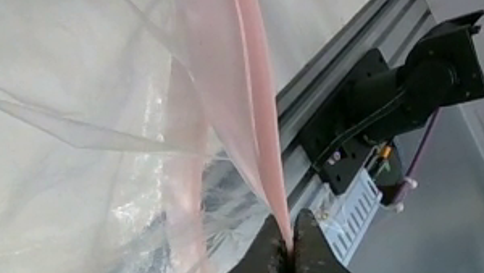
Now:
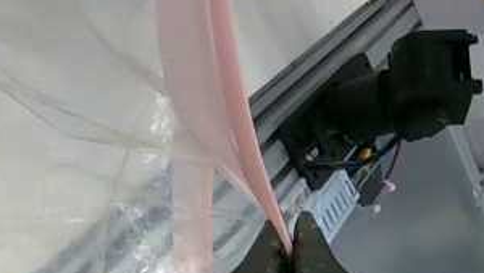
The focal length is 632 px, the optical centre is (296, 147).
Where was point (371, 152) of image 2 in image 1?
[391, 150]
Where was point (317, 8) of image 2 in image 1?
[326, 5]
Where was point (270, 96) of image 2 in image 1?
[288, 98]
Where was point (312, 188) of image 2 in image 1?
[336, 192]
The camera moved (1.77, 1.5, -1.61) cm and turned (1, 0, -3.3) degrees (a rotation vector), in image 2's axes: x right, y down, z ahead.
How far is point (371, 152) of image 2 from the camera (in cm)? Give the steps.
In image 1: (391, 150)
Lens distortion: small
Without the rotation = (391, 150) rotated by (-1, 0, 3.3) degrees = (390, 166)
Parallax in x = 390 - 371 = 19 px
Pixels from centre = 390 - 296 = 94 px
Depth = (focal length × move right - pixels from centre × move ahead) / parallax = (632 × 1.77 - 94 × (-1.61)) / 19 = (1118.64 - (-151.34)) / 19 = 1269.98 / 19 = 66.8 cm
